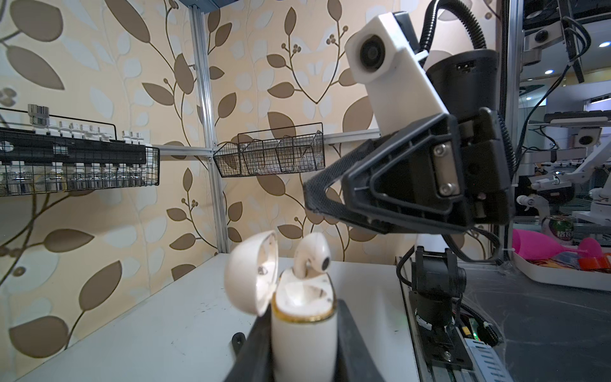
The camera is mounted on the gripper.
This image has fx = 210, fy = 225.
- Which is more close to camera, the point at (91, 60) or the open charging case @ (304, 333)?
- the open charging case @ (304, 333)
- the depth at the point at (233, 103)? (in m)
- about 0.882 m
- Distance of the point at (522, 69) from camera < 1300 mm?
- yes
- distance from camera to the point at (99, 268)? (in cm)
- about 54.6 cm
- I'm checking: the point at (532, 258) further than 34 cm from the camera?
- yes
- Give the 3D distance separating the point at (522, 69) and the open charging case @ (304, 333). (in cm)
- about 84.1 cm
